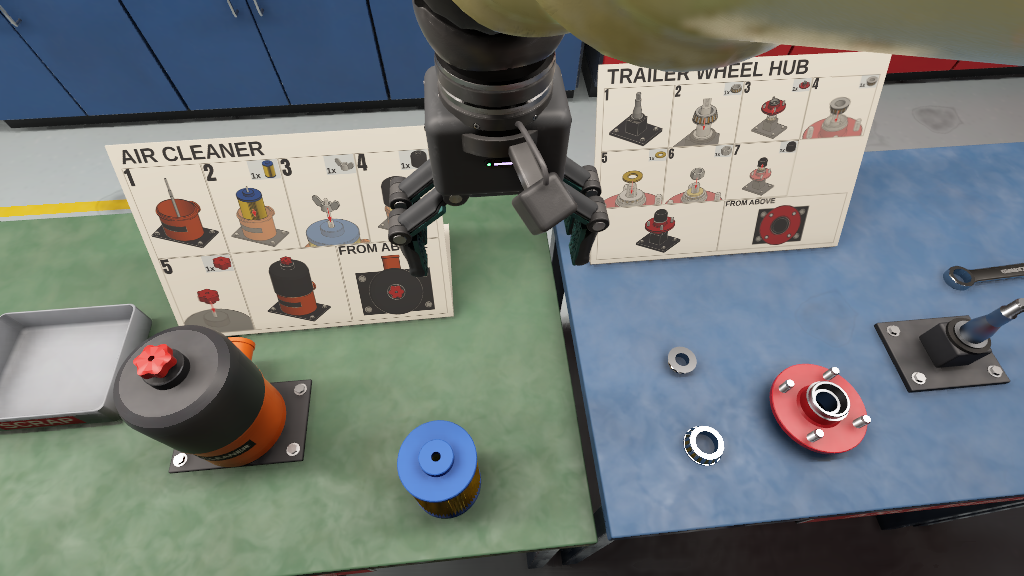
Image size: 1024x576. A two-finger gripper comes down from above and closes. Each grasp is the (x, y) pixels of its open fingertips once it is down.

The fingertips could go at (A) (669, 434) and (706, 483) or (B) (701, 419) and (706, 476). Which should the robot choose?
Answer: B

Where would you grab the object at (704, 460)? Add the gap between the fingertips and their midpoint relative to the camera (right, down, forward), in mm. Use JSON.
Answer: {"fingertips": [[682, 423], [722, 469]], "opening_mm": 73, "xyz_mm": [255, 212, 696]}

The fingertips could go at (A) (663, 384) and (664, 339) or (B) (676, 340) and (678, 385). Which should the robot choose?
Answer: B

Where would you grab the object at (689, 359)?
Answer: [[661, 349], [699, 376]]

